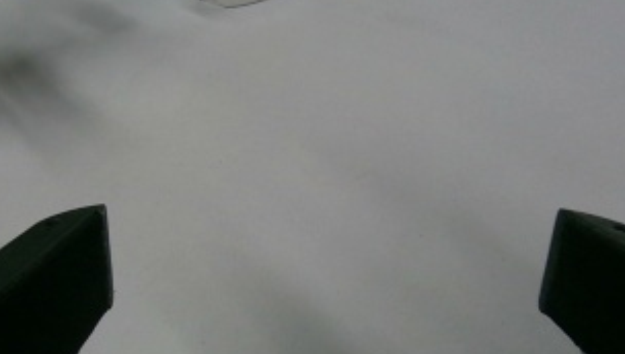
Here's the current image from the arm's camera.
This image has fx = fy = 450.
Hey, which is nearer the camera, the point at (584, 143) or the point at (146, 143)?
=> the point at (584, 143)
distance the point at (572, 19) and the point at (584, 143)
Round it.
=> around 7 cm
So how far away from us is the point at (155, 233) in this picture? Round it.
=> around 20 cm
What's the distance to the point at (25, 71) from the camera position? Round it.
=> around 34 cm
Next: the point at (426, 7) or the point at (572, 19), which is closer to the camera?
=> the point at (572, 19)
